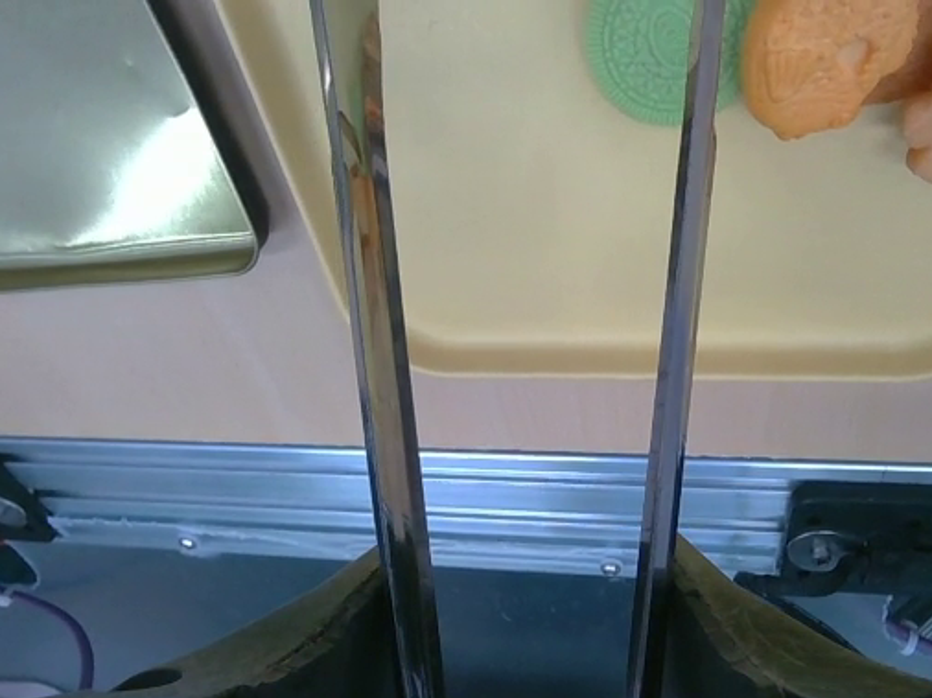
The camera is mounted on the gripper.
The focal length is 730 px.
Please say distance from gripper finger tip until the fish-shaped orange cookie located at (816, 56). Report lengths in cm.
=> 12.4 cm.
